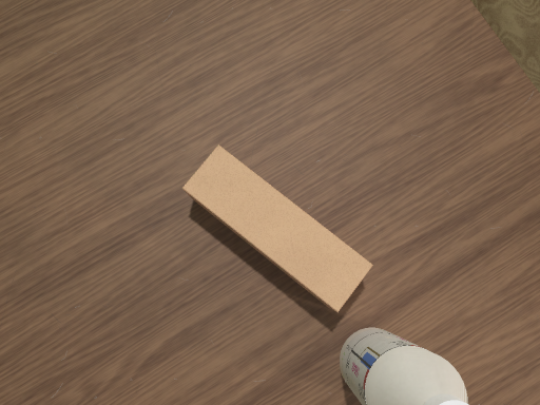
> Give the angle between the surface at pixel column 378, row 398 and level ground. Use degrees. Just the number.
63
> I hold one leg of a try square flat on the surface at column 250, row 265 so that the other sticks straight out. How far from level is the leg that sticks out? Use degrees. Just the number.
90
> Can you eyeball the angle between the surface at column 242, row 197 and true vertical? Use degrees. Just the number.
90
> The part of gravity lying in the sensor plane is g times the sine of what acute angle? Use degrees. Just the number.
9
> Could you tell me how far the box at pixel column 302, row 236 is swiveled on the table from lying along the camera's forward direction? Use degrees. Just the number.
54
